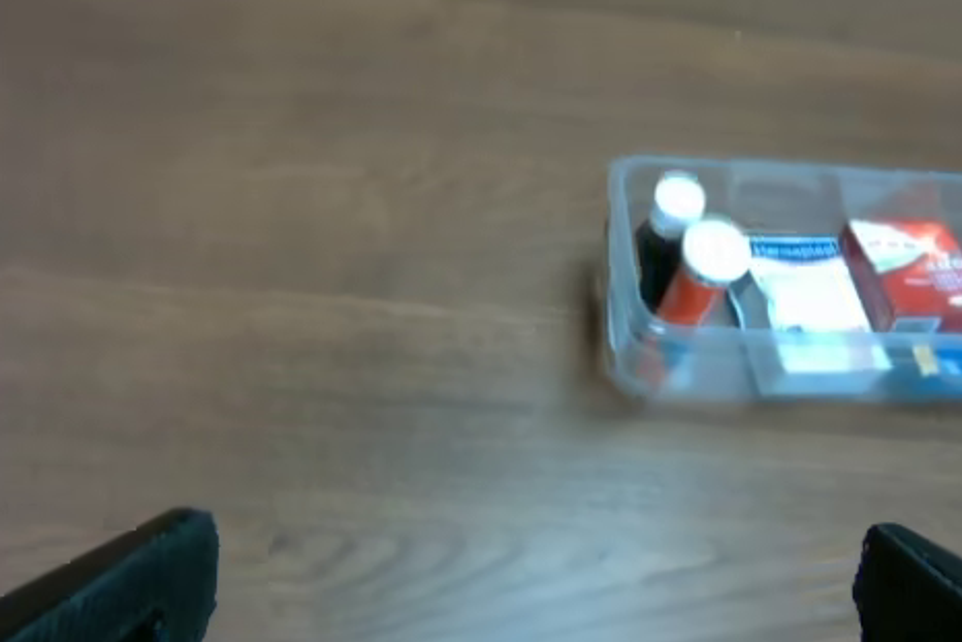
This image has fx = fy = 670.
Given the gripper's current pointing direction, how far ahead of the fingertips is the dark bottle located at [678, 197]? 30.2 centimetres
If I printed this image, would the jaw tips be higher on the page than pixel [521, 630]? yes
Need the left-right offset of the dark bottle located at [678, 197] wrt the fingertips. 8.2 centimetres to the right
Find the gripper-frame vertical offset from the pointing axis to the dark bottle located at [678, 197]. 3.9 centimetres down
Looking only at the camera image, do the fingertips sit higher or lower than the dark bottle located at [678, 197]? lower
